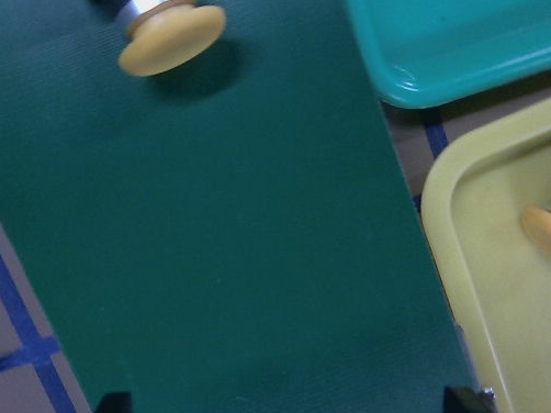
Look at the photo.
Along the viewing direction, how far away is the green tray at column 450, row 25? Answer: Close to 24.6 cm.
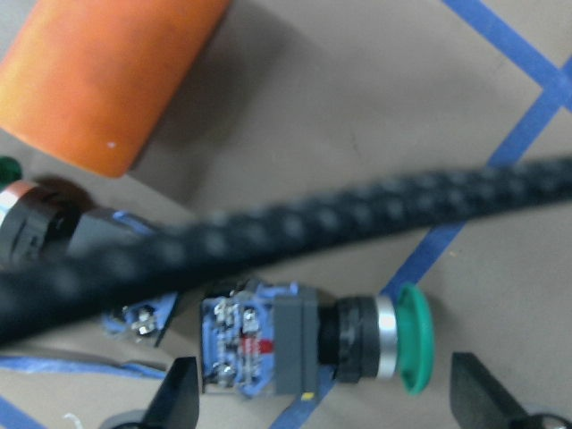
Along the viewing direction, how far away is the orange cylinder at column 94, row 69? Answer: Close to 12.4 cm.
